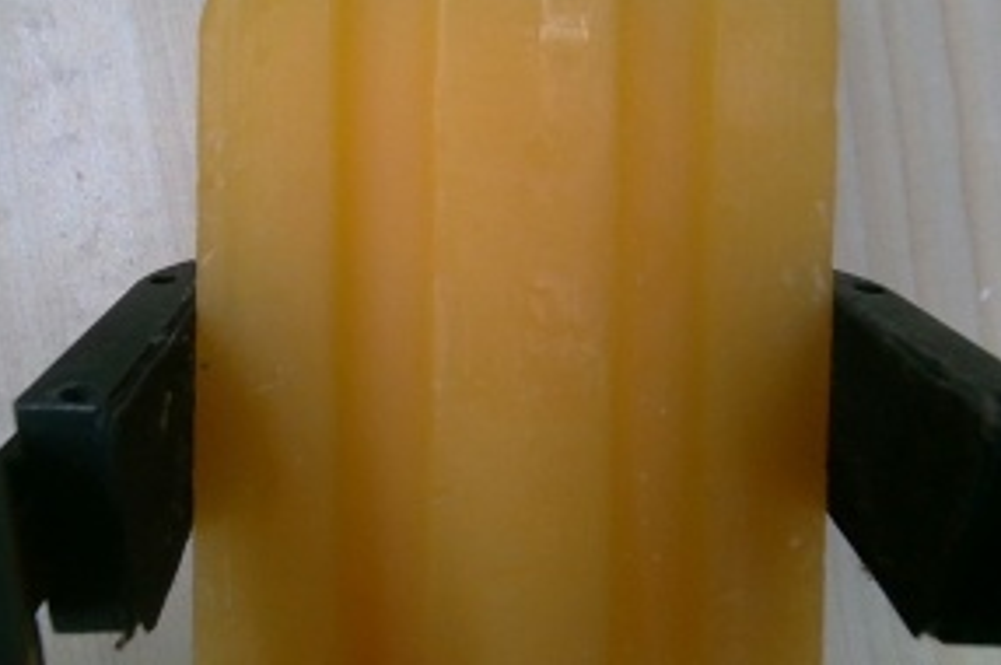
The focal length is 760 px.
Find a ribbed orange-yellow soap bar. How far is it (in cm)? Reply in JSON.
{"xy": [516, 106], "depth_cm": 7.6}
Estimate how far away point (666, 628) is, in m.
0.078
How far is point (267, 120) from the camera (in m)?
0.078
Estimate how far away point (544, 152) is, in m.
0.076
